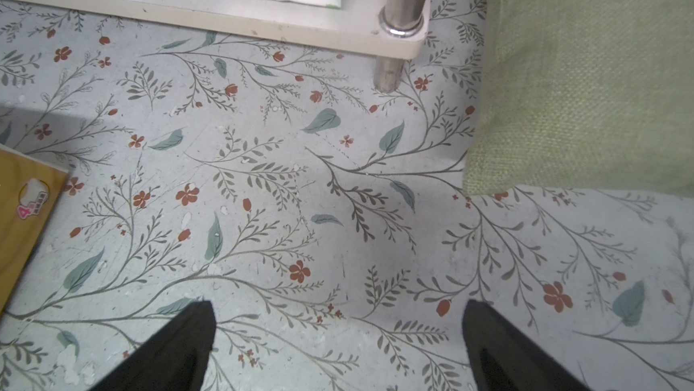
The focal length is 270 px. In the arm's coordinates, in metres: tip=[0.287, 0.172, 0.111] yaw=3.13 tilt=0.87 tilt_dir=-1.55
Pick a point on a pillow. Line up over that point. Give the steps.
Pillow: pixel (605, 83)
Spot straight below the gripper: (344, 306)
Offset right in the image: about 0.127 m
Offset up in the image: about 0.095 m
Image right, in the arm's axes = (cos(yaw), sin(yaw)) = (cos(3.13), sin(3.13)) = (-1.000, 0.012)
Image up, in the arm's axes = (-sin(yaw), cos(yaw)) = (-0.012, -1.000)
Move = offset right * image right + offset up * image up = 0.127 * (-1.000, 0.012) + 0.095 * (-0.012, -1.000) = (-0.128, -0.093) m
Target = tip + move = (0.287, 0.172) + (-0.128, -0.093) = (0.159, 0.079) m
Distance to move = sqrt((-0.128)^2 + (-0.093)^2) = 0.158 m
Lined up before the move (within 0.02 m)? 0.158 >= 0.02, so no
